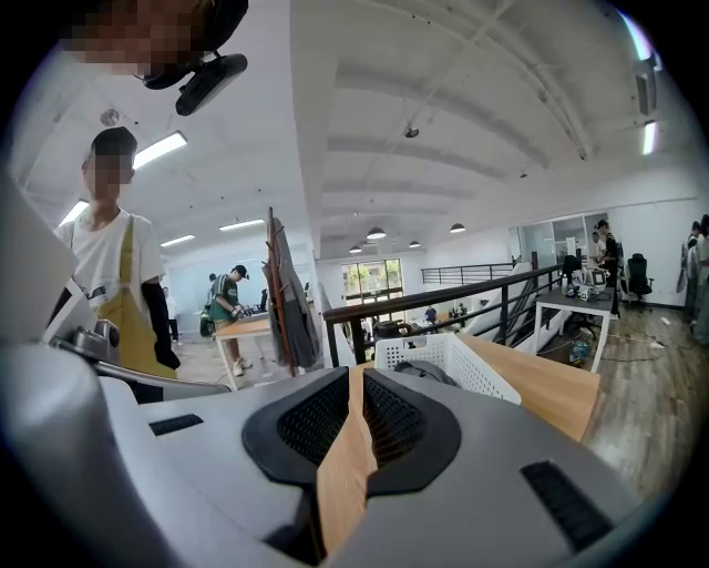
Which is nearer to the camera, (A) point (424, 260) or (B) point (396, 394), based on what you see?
(B) point (396, 394)

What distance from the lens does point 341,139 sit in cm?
249.2

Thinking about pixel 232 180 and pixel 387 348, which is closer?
pixel 387 348

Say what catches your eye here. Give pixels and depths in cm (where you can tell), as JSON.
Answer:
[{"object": "clothes", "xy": [415, 375]}, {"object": "black railing", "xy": [465, 294], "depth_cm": 105.5}, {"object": "basket", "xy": [443, 355], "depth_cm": 49.0}]

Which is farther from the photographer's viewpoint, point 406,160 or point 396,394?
point 406,160

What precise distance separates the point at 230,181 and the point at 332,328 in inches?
162.83

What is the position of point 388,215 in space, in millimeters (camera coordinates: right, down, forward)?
(1111, -2367, 5367)

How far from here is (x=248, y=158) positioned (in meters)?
2.39

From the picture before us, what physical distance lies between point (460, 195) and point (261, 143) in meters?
5.62

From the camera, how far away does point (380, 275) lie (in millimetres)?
7113

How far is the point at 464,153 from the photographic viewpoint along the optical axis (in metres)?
2.86

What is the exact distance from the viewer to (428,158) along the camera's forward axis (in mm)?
3093

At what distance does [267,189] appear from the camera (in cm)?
346.0

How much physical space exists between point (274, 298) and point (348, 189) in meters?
4.01

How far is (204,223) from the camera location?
379.0 centimetres

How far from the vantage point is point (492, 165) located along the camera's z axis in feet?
10.02

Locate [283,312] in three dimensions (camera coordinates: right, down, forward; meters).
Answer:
(-0.477, 0.175, 1.045)

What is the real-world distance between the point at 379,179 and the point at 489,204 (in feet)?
12.62
